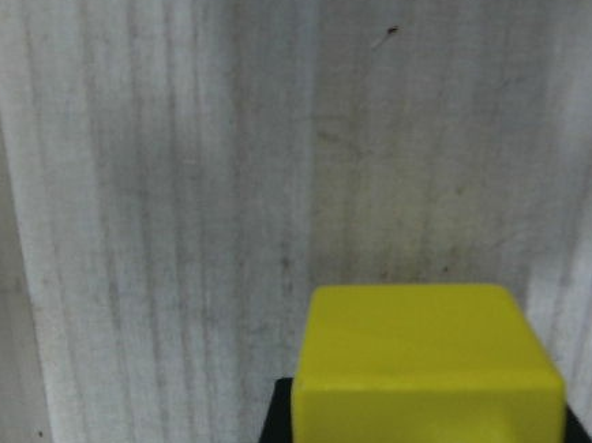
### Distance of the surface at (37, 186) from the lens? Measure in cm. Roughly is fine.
about 17 centimeters

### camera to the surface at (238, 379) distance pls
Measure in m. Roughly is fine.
about 0.19 meters

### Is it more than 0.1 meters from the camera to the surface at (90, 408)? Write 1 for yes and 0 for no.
1

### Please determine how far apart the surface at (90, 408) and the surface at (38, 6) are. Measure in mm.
about 116 millimeters

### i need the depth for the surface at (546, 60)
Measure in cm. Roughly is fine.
about 15 centimeters

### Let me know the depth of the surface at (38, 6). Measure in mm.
about 155 millimeters

